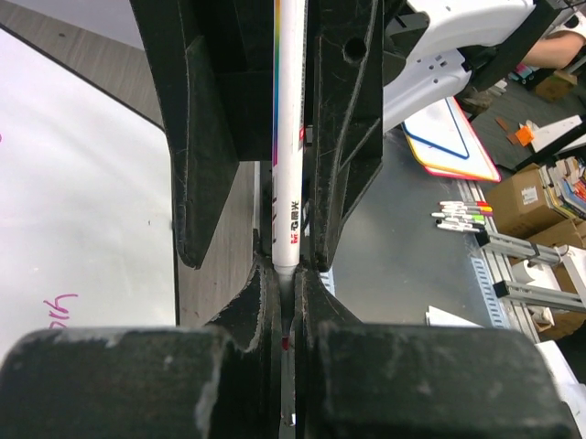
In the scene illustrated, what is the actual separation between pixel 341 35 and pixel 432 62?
14.36 inches

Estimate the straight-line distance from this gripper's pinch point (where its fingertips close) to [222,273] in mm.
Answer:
334

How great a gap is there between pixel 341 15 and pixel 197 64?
58mm

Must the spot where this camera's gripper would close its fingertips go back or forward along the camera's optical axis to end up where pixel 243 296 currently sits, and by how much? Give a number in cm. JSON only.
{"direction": "back", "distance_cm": 5.0}

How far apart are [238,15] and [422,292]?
56.3 centimetres

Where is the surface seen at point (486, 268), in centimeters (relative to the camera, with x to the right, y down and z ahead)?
(39.6, 9.6, 73.3)

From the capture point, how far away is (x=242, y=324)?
3.12 inches

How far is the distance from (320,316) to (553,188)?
8.727 feet

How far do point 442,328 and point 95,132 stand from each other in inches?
16.95

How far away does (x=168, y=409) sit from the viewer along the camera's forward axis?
0.029m

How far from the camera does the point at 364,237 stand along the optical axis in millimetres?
616

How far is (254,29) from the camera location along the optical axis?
0.501ft

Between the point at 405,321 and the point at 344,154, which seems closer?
the point at 344,154

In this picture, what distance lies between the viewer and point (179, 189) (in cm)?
13.7

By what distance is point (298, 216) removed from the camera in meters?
0.125

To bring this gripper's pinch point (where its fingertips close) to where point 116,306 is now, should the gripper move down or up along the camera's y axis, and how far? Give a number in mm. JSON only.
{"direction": "down", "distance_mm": 61}

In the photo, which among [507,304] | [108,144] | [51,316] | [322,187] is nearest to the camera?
[322,187]

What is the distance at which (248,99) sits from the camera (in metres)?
0.171

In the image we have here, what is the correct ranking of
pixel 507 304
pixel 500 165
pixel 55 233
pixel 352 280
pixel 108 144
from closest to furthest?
pixel 55 233
pixel 108 144
pixel 352 280
pixel 507 304
pixel 500 165

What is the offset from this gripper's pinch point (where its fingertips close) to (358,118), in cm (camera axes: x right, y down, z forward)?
(3.2, -6.4, 1.1)

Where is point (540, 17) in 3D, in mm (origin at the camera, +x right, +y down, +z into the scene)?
(251, -208, 362)

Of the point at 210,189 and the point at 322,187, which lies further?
the point at 210,189

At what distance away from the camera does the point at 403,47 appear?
0.280 meters

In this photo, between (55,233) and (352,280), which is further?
(352,280)

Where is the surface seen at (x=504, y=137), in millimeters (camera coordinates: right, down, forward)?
(2005, -798, 3384)

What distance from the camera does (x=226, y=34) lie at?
0.156m

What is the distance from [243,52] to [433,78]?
345 millimetres
